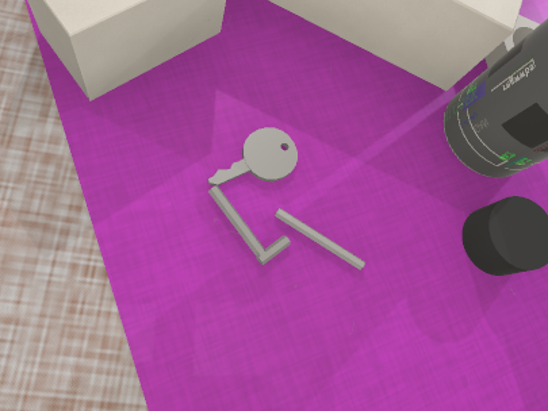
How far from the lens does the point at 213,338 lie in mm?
205

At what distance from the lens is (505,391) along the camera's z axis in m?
0.228

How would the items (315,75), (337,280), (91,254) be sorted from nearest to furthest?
1. (91,254)
2. (337,280)
3. (315,75)

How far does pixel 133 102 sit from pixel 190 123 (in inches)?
1.14

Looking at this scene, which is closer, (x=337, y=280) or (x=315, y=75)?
(x=337, y=280)

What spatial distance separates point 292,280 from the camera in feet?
0.720

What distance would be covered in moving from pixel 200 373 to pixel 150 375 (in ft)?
0.068

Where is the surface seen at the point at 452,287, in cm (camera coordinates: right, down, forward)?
(8.8, 4.0, 23.6)

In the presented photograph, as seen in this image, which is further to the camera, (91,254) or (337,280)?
(337,280)

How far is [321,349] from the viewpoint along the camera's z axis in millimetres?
214

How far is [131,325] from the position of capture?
199mm

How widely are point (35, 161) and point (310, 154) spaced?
0.129 metres

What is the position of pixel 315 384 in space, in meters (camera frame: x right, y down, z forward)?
(0.018, 0.078, 0.209)

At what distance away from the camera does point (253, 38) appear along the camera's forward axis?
250 millimetres

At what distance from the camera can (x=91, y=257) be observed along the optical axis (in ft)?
0.667

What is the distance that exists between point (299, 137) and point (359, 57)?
6.2 cm

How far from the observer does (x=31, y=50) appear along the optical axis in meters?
0.222
